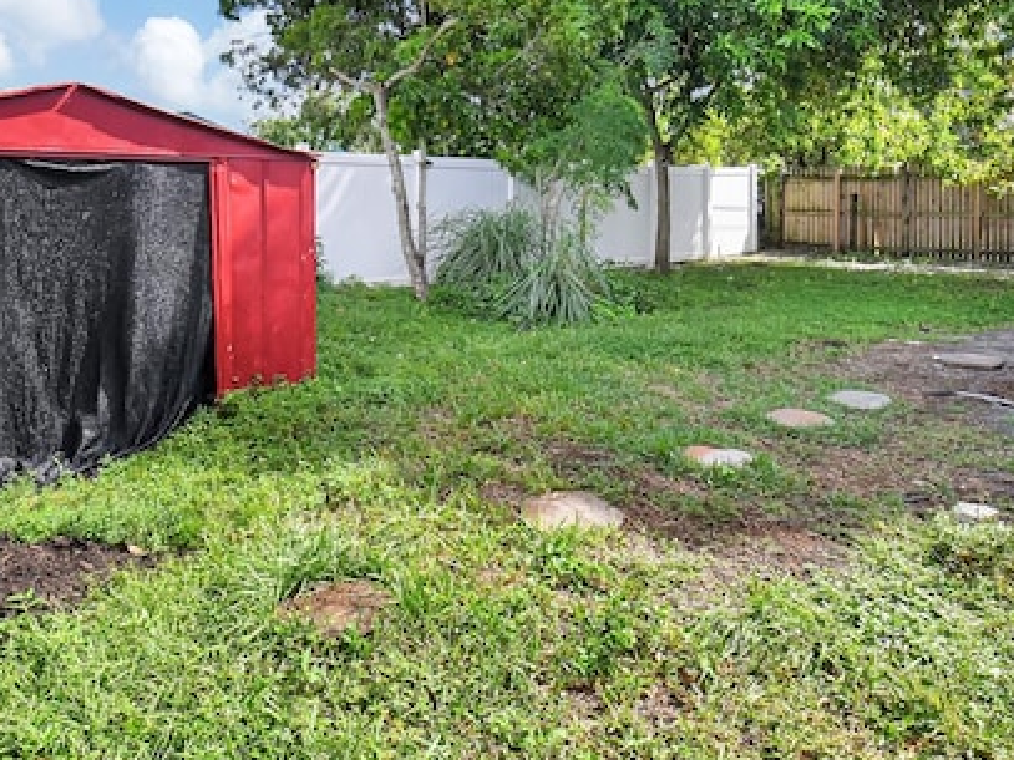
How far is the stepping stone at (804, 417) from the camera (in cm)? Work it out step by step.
Edges: (766, 415), (833, 421)
Real span: about 36.0 cm
Span in the image = sqrt((833 - 766)^2 + (421 - 415)^2) = 67 px
Focal length: about 880 px
Depth = focal length * real span / span in the image = 880 * 36.0 / 67 = 472.8 cm
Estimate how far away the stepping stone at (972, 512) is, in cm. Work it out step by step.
Edges: (949, 509), (1000, 514)
Real span: about 19.4 cm
Span in the image = sqrt((1000 - 949)^2 + (514 - 509)^2) = 51 px
Depth = focal length * real span / span in the image = 880 * 19.4 / 51 = 334.7 cm
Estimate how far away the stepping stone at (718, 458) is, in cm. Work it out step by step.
Edges: (684, 456), (752, 457)
Real span: about 31.1 cm
Span in the image = sqrt((752 - 684)^2 + (457 - 456)^2) = 68 px
Depth = focal length * real span / span in the image = 880 * 31.1 / 68 = 402.5 cm
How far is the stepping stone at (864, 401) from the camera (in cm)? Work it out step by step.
Edges: (829, 396), (890, 404)
Real span: about 35.4 cm
Span in the image = sqrt((890 - 829)^2 + (404 - 396)^2) = 62 px
Depth = focal length * real span / span in the image = 880 * 35.4 / 62 = 502.5 cm
